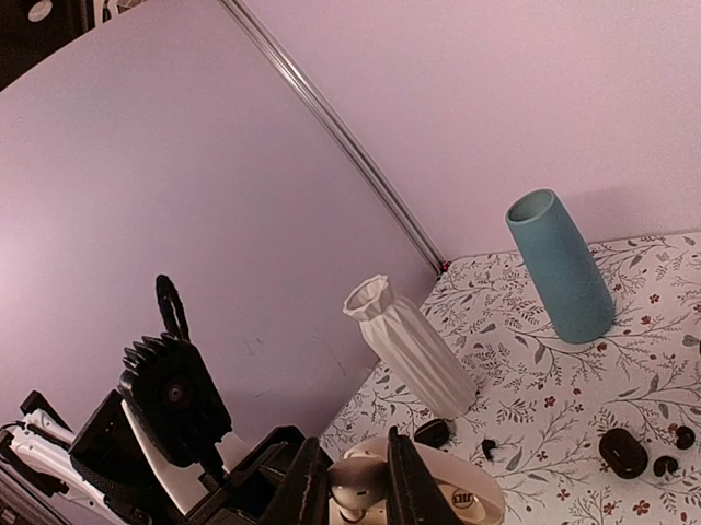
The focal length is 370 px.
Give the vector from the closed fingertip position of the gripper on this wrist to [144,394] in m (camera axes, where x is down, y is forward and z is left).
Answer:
(-0.002, 0.026, 0.080)

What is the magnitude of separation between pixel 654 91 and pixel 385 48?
0.453 m

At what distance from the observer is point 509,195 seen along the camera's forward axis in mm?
656

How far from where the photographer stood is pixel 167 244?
0.628 m

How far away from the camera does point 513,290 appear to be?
651 mm

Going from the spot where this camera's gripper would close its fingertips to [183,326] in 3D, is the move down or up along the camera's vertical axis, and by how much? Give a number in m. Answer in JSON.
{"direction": "up", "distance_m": 0.019}

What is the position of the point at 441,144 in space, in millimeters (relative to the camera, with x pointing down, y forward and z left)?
(-223, 683, -173)

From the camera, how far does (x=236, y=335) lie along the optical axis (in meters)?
0.682

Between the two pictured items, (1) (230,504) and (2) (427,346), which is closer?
(1) (230,504)

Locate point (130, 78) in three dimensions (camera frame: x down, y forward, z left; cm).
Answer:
(-36.3, 59.3, 44.0)

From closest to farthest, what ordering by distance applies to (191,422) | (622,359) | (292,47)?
(191,422), (622,359), (292,47)

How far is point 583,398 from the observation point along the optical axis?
38.8cm

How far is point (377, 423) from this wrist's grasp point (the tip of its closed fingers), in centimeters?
57.0

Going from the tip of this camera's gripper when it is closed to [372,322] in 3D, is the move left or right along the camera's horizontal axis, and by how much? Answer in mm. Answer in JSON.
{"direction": "right", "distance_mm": 24}

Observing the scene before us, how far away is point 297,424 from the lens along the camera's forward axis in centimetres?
72.9

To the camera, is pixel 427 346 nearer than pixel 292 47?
Yes

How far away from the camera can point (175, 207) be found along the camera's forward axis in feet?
2.099

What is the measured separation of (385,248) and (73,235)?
2.184 feet

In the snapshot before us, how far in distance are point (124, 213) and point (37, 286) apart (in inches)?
8.32

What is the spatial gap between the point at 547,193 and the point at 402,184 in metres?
0.459

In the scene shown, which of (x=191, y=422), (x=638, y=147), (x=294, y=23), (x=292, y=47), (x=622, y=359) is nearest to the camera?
(x=191, y=422)

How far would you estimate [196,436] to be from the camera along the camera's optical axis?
0.439 ft

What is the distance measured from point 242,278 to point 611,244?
687mm

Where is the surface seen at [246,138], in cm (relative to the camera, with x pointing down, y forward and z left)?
(-25.1, 72.1, 21.6)

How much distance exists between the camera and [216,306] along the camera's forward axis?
66.8 cm

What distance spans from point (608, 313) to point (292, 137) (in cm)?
68.5
